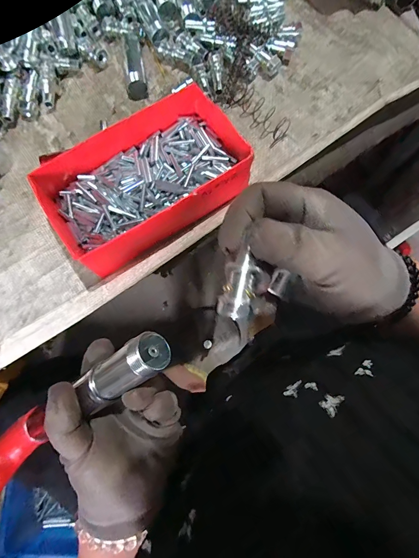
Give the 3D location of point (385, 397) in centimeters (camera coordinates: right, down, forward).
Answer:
(12.2, 8.2, 21.4)

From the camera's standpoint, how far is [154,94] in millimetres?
375

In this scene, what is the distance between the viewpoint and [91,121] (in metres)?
0.365

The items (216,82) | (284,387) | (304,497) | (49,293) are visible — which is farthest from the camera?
(216,82)

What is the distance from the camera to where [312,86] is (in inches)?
14.66

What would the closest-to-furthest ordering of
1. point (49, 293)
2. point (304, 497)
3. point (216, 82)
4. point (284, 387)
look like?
point (304, 497) < point (284, 387) < point (49, 293) < point (216, 82)

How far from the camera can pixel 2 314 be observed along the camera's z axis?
0.312m

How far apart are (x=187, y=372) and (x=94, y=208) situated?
1.843 feet

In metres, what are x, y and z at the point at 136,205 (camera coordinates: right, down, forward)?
(-0.074, -0.075, 0.315)

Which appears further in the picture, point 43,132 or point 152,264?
point 43,132

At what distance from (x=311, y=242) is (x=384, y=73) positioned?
31.0cm

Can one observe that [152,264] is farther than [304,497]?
Yes

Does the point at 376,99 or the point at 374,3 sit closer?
the point at 376,99

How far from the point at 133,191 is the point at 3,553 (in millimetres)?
824

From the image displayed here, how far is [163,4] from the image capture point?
1.257 feet

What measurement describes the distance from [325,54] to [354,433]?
42.1 centimetres

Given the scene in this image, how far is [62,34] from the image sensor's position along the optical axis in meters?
0.359

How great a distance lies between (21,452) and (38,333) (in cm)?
11.4

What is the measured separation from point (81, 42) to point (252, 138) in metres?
0.237

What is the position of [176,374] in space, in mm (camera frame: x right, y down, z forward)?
(-82, 234, 756)

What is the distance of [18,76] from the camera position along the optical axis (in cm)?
36.1

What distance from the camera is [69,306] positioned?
31.0cm

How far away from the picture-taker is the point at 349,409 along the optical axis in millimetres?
218
